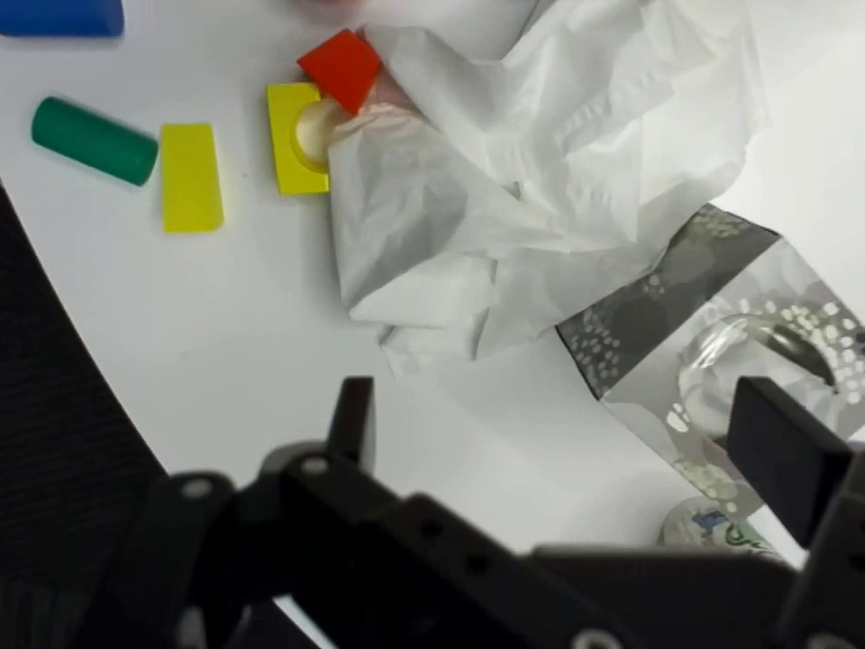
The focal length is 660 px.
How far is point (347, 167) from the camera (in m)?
0.379
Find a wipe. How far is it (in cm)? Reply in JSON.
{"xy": [519, 187], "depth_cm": 39.1}
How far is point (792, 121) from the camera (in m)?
0.400
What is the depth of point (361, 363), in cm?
44.7
